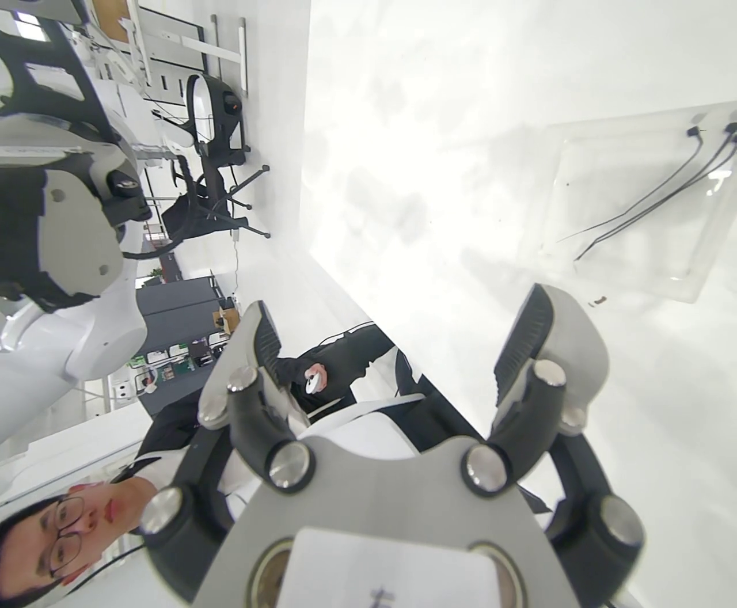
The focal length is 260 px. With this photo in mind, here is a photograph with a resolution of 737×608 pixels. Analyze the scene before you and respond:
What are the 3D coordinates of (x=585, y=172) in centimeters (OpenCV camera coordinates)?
(13.7, -7.9, 18.0)

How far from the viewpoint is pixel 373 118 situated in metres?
0.31

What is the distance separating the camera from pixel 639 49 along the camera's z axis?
0.15m

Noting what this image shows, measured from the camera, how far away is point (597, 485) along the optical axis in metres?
0.07

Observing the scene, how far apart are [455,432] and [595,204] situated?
2.099 feet

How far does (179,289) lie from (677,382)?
491.3cm

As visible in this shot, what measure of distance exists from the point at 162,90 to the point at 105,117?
3.47 meters

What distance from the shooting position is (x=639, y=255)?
170 millimetres

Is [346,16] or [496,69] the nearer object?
[496,69]

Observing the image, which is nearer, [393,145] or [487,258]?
[487,258]

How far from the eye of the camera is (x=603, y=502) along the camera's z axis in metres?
0.06

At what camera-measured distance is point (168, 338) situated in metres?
3.60

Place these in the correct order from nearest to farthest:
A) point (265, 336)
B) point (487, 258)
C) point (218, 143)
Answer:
1. point (265, 336)
2. point (487, 258)
3. point (218, 143)

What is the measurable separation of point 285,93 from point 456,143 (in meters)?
2.08

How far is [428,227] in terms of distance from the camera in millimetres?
287

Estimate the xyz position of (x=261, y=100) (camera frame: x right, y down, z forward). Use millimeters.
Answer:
(-1023, -1457, 2032)

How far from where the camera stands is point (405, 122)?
28.0cm

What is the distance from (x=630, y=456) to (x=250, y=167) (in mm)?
3125

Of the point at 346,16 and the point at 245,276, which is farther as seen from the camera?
the point at 245,276

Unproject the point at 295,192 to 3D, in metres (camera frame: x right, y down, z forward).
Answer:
(-0.756, -0.724, 2.019)

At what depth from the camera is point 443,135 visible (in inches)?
9.89

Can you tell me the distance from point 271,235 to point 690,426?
2.88m

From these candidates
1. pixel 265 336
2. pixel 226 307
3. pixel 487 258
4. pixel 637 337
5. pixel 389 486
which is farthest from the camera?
pixel 226 307
